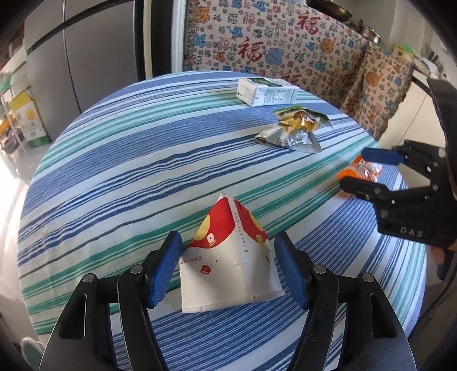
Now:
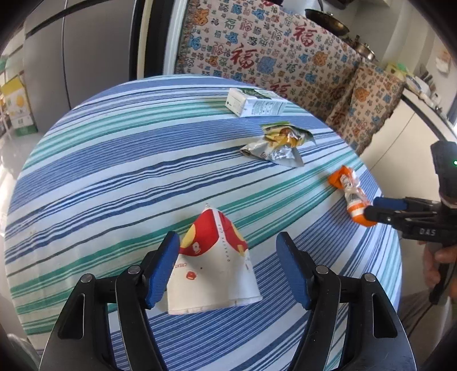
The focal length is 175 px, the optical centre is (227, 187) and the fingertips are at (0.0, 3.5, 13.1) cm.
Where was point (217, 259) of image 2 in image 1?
[233, 250]
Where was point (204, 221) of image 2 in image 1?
[219, 210]
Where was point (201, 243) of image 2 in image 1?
[216, 233]
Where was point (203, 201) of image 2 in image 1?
[218, 191]
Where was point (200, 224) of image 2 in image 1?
[214, 214]
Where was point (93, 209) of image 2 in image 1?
[104, 206]
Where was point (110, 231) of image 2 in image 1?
[121, 226]
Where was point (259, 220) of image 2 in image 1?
[278, 209]
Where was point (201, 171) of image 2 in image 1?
[215, 161]
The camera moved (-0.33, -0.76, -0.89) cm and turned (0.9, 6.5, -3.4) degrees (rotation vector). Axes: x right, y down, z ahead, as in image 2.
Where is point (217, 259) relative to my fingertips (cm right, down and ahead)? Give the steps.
In image 1: (233, 250)
Lens distortion: small
Corrected for the turn = (233, 250) rotated by (-0.9, -6.5, 3.4) degrees = (209, 253)
Shift in x = 209 − 217 = -8 px, too small to triangulate
Depth ≈ 10.7 cm
Right of the camera ≈ -0.6 cm
Down from the camera ≈ 4.7 cm
From the fingertips = (right, down, depth) − fingertips = (-0.6, 4.7, 10.7) − (0.0, 3.5, 13.1) = (-0.6, 1.2, -2.4) cm
Is that point where the fingertips would close? maybe
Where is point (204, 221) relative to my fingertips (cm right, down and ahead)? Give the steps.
In image 1: (219, 210)
Lens distortion: small
Corrected for the turn = (219, 210) rotated by (-0.9, -6.5, 3.4) degrees = (197, 212)
Shift in y = 212 − 221 = -9 px, too small to triangulate
Depth ≈ 12.3 cm
Right of the camera = (x − centre x) × depth ÷ focal length = (204 − 227) × 12.3 ÷ 175 = -1.6 cm
Down from the camera = (y − centre y) × depth ÷ focal length = (221 − 187) × 12.3 ÷ 175 = 2.4 cm
From the fingertips = (right, down, depth) − fingertips = (-1.6, 2.4, 12.3) − (0.0, 3.5, 13.1) = (-1.6, -1.1, -0.8) cm
Is that point where the fingertips would close? maybe
